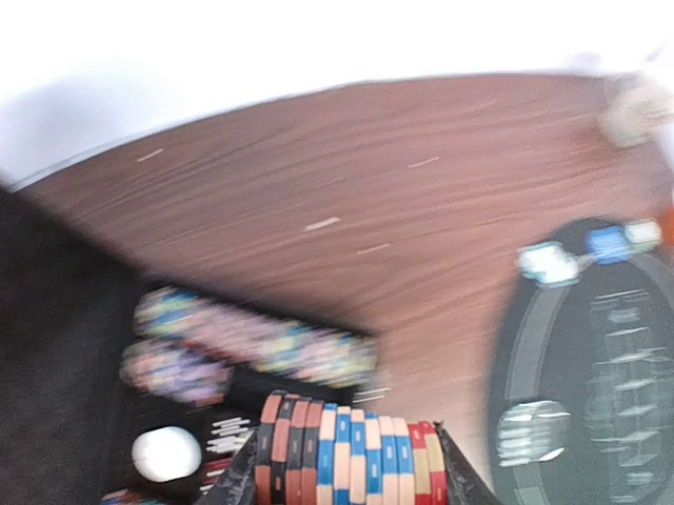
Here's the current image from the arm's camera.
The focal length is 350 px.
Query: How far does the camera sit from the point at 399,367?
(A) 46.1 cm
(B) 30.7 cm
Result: B
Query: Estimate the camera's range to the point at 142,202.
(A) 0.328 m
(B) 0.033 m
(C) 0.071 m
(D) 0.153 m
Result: A
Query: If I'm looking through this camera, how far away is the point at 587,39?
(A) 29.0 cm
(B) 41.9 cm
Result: B
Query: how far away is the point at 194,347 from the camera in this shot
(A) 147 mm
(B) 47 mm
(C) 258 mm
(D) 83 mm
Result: C
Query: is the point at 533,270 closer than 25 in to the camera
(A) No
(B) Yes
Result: B
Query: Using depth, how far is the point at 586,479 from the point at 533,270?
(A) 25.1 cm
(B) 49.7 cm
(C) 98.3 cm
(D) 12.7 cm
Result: A
